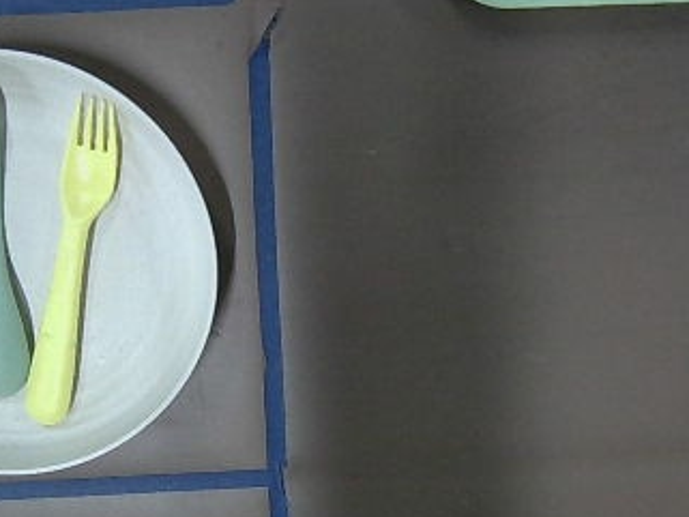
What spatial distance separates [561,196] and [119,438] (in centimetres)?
24.1

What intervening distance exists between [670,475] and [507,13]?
0.246 m

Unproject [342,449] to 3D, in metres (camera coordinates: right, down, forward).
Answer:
(-0.001, 0.097, 0.498)

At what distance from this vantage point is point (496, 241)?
48.2 centimetres

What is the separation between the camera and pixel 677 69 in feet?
1.546

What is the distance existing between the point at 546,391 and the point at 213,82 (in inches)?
8.74

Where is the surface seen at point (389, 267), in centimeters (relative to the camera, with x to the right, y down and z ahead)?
(2.2, 0.4, 48.1)

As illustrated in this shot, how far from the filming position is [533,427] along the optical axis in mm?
502

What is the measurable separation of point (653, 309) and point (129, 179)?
0.857 feet

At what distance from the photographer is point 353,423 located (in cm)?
49.6

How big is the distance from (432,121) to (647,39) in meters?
0.105

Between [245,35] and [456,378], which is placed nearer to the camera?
[245,35]

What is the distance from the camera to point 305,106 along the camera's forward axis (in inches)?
18.27

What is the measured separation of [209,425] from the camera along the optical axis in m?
0.492

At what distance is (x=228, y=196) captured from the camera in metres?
0.471

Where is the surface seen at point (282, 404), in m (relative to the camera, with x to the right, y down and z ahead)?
(-0.031, 0.073, 0.492)

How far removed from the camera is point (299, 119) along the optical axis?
0.465 metres

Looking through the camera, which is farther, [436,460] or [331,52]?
[436,460]

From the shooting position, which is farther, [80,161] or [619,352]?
[619,352]

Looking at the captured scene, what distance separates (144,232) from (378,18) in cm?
14.7

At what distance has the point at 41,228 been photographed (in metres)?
0.467
